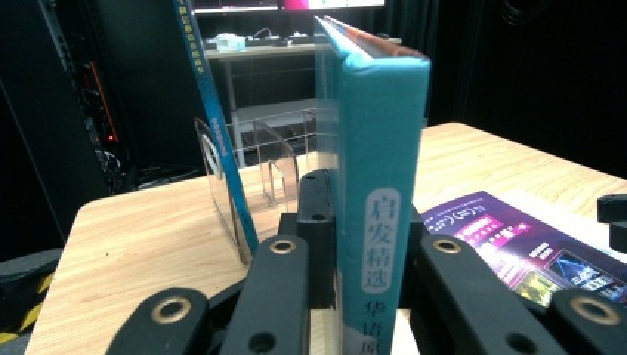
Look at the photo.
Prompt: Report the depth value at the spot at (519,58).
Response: 144.2 centimeters

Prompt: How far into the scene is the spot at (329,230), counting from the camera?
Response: 7.8 centimeters

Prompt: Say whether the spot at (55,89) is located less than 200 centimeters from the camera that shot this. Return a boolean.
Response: true

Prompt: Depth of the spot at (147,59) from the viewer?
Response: 161.9 centimeters

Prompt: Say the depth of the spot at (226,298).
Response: 6.7 centimeters

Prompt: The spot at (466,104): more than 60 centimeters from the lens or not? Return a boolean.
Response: true

